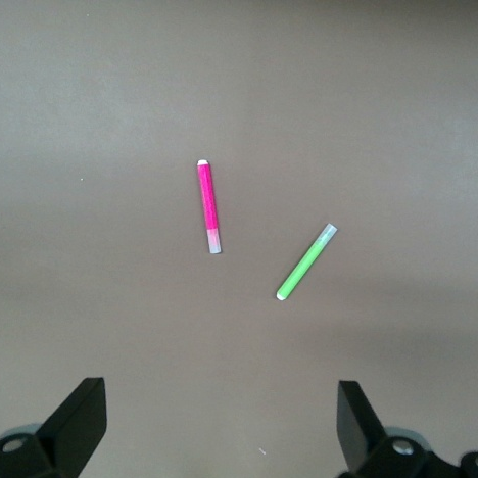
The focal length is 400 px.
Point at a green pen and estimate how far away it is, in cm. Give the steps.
Pixel: (306, 263)
Edges: (279, 298), (333, 225)
Size in the image = √((333 - 279)² + (298 - 225)²) = 91 px
True size ≈ 13.3 cm
Depth = focal length × true size / size in the image = 400 × 13.3 / 91 = 58.5 cm
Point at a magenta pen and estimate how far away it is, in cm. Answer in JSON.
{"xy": [209, 206], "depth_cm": 56.0}
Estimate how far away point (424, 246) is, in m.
0.57
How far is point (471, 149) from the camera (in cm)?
54.6
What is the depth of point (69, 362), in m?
0.61
